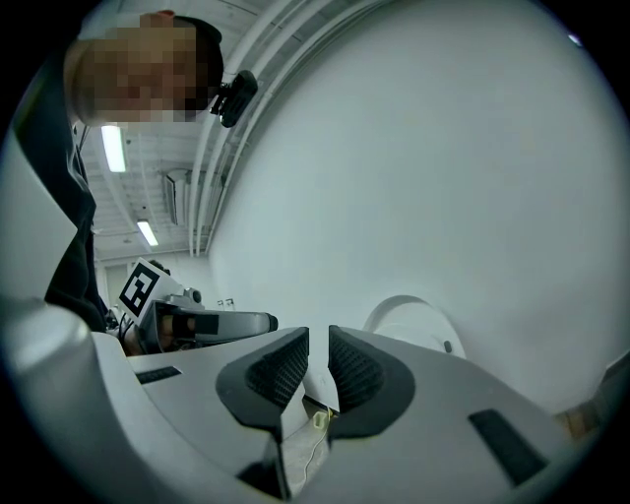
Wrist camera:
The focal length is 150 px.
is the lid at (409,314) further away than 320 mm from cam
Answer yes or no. Yes
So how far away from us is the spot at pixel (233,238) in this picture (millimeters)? Around 1751 mm
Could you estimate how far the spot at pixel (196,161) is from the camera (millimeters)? Around 1141 mm
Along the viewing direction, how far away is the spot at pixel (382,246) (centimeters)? Around 53.3 cm
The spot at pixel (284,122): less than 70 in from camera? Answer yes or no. Yes
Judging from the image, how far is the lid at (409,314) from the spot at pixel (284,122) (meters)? Around 1.355 m
